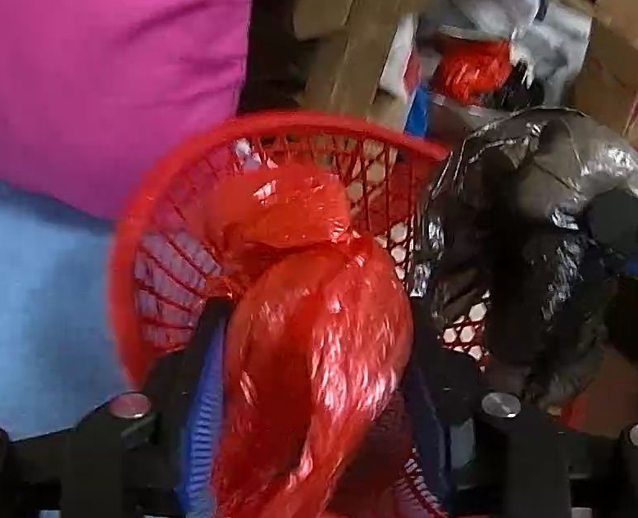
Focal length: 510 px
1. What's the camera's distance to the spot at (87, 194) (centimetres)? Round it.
27
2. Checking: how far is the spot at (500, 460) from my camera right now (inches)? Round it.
3
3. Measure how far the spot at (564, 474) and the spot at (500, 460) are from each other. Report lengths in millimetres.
11
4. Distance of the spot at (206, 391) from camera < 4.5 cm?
No
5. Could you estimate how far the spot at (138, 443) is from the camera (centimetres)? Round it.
8
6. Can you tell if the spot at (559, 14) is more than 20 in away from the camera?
Yes
